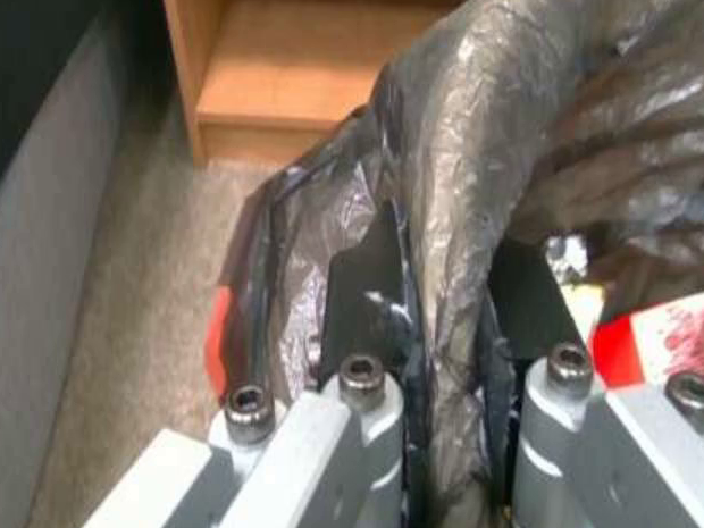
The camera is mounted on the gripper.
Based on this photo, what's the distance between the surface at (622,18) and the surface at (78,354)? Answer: ~54.2 centimeters
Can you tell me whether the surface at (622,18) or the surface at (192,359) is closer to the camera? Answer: The surface at (622,18)
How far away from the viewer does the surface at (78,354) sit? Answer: ~55.3 centimeters
